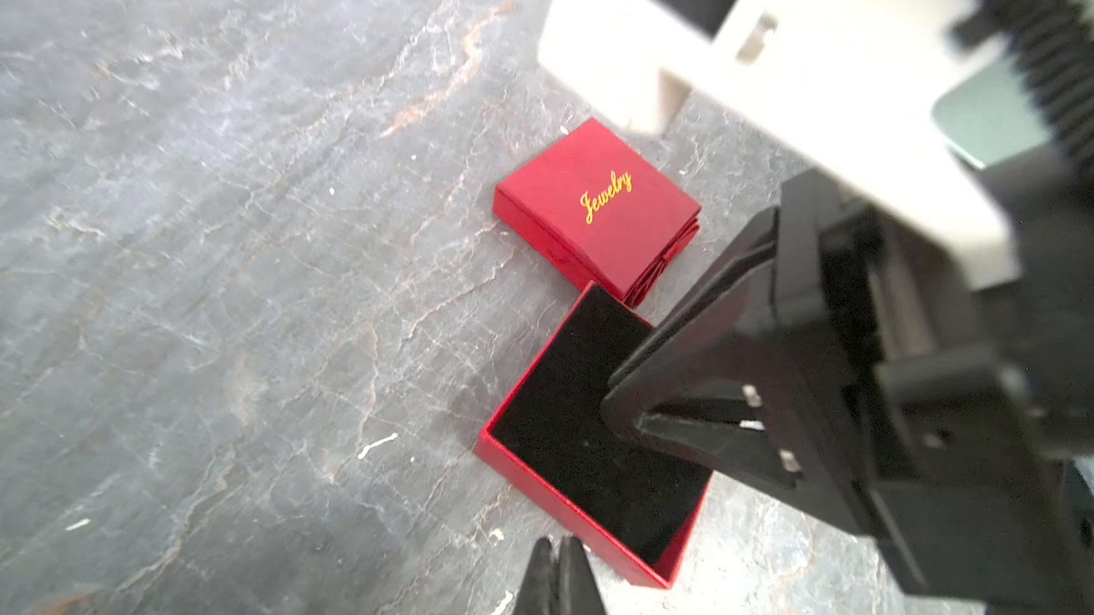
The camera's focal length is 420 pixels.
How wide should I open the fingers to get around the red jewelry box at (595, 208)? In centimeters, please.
Probably around 8.9cm.
